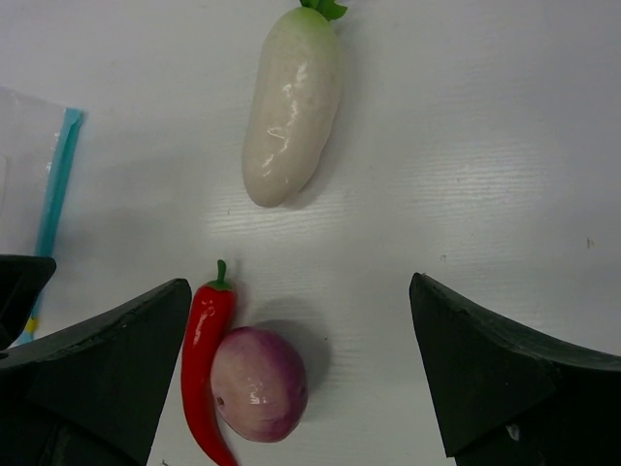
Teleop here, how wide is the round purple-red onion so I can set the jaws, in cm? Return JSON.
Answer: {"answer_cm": 6.3}
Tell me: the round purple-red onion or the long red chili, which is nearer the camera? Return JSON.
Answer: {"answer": "round purple-red onion"}
